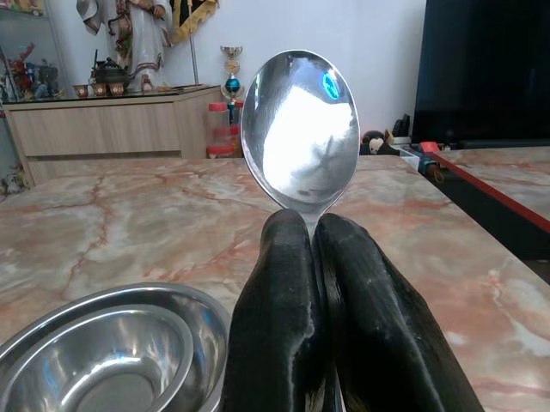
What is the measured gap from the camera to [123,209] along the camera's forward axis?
59.1cm

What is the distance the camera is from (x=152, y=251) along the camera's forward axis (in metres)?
0.443

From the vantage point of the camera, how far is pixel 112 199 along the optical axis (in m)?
0.649

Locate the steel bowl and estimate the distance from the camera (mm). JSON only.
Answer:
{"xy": [104, 352], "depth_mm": 250}

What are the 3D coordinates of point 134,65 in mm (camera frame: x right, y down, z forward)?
(-497, -481, 1228)

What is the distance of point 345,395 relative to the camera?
0.068 meters

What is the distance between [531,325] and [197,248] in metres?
0.358

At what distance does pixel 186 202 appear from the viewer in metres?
0.610

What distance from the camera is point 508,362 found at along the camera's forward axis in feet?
0.846

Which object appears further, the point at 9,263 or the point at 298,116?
the point at 9,263

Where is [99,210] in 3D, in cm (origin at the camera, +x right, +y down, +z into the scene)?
(-30.0, 1.7, 59.3)

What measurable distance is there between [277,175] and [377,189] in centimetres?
55.3

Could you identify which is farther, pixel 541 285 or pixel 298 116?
pixel 541 285

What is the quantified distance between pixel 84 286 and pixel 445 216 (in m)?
0.484

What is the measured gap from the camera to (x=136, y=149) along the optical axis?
1035 mm

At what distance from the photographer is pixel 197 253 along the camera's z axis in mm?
434

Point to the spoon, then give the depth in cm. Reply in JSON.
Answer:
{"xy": [300, 129], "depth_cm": 12.0}

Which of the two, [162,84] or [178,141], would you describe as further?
[162,84]

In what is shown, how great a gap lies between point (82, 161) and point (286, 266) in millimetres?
1171
